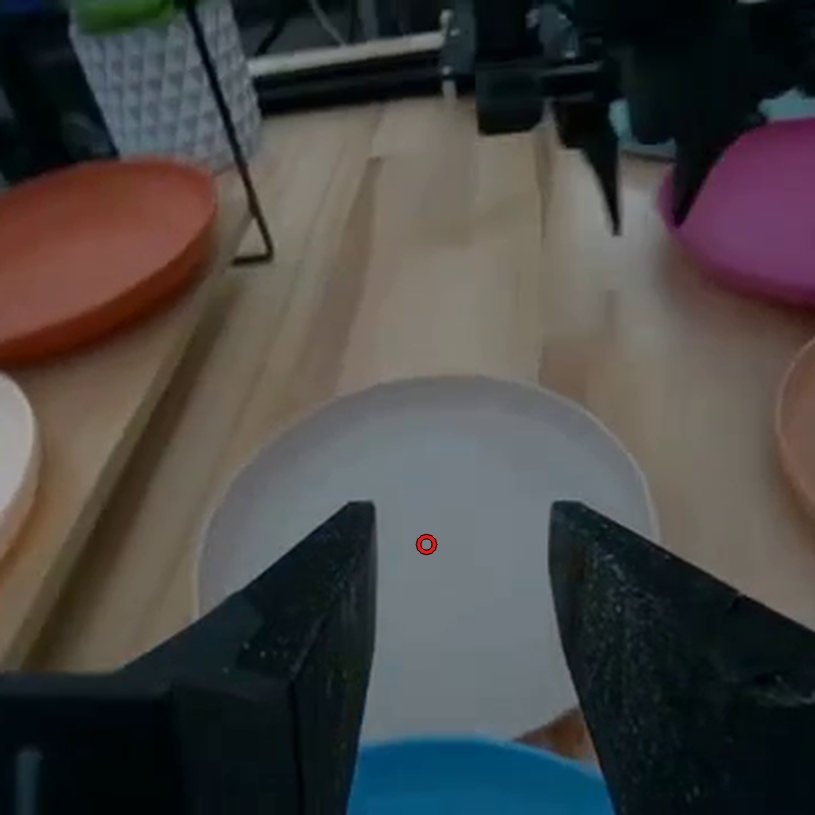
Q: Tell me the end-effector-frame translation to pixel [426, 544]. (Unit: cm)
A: 0.3 centimeters left, 10.1 centimeters down and 17.4 centimeters forward
